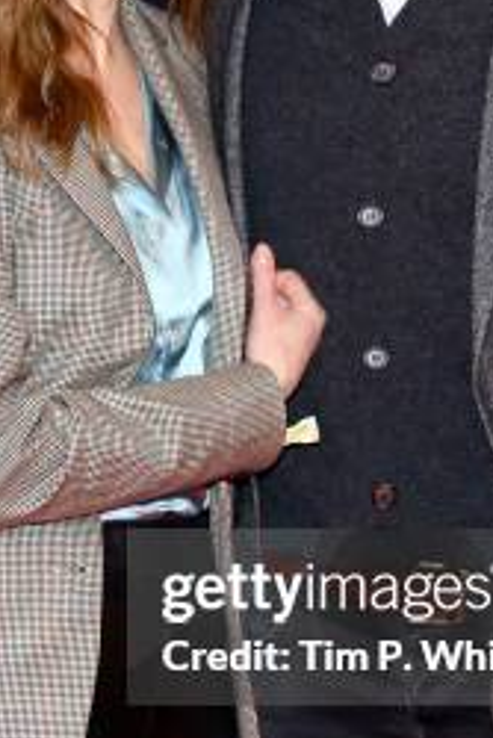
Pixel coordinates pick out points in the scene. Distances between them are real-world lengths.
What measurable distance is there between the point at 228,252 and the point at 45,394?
0.31m

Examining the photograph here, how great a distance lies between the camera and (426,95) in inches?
98.4

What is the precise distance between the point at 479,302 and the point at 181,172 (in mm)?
368

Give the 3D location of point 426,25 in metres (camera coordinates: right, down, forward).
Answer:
(0.21, -0.40, 2.51)

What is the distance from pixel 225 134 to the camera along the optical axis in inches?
102

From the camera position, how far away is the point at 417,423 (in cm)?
251

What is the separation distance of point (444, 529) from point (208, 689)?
34 cm

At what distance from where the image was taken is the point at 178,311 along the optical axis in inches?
92.5

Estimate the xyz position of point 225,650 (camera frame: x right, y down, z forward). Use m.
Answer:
(-0.02, 0.31, 2.40)

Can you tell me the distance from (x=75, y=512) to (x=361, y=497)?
1.40ft

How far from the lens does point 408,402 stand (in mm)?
2506

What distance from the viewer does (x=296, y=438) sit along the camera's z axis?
2.51m

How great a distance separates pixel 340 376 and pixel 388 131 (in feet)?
0.95

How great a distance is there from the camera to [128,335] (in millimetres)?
2271

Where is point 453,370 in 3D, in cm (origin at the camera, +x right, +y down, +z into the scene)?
(24, 0, 250)

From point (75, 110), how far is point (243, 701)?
688 millimetres

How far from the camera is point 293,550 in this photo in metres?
2.58

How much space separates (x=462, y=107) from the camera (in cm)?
249
